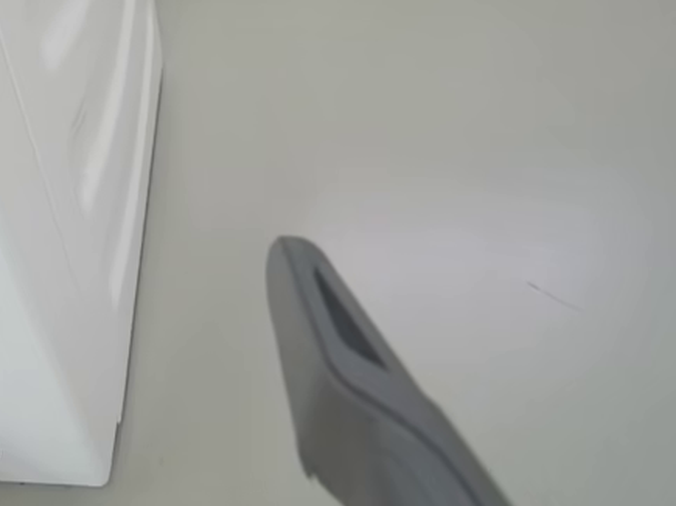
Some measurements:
Of the two, the spot at column 522, row 90 and the spot at column 202, row 214, the one nearest the camera is the spot at column 202, row 214.
Between the spot at column 401, row 495 and the spot at column 586, row 472, the one more in the foreground is the spot at column 401, row 495.
Of the two, the spot at column 240, row 278 and the spot at column 291, row 67, the one nearest the camera is the spot at column 240, row 278.
Seen from the camera, the spot at column 563, row 311 lies at a depth of 24 in.
The distance of the spot at column 291, row 67 from the spot at column 202, row 214 is about 9 in.
The Euclidean distance from the spot at column 586, row 472 to the spot at column 522, row 90 measures 14 in.
